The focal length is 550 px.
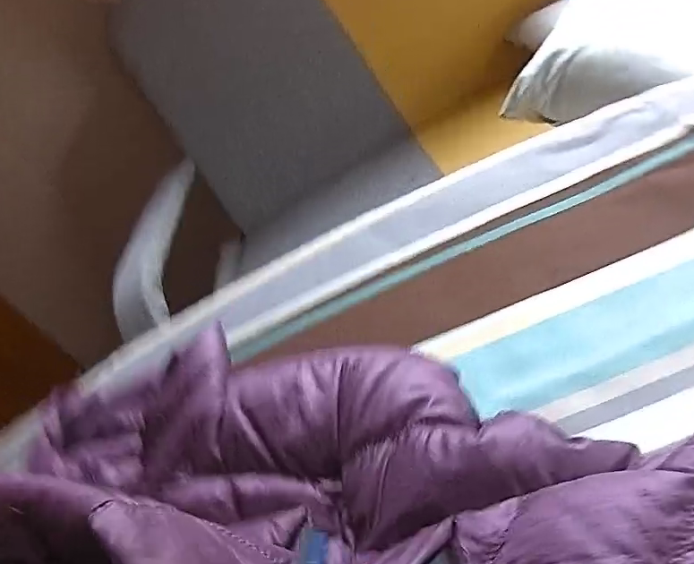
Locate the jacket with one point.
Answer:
(210, 512)

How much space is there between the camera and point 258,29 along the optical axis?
2.821ft

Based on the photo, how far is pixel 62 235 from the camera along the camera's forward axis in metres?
1.36

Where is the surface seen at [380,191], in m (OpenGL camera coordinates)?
(0.046, 0.133, -0.794)

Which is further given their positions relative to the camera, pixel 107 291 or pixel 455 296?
pixel 107 291

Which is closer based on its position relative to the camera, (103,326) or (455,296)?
(455,296)

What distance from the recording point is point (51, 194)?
1290 millimetres

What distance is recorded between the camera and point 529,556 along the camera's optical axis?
0.332 feet

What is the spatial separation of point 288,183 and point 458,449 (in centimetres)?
86.3

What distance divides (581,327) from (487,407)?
46 millimetres

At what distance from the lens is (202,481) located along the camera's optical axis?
0.18m

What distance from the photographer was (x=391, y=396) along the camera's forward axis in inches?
6.64

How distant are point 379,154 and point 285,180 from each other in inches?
6.82

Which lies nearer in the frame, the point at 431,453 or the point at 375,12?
the point at 431,453

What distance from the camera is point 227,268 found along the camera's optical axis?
932 millimetres

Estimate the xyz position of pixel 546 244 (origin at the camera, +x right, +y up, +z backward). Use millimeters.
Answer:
(85, 18, -227)

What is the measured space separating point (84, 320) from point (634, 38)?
1.53 m

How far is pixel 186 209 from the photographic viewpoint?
3.294 feet
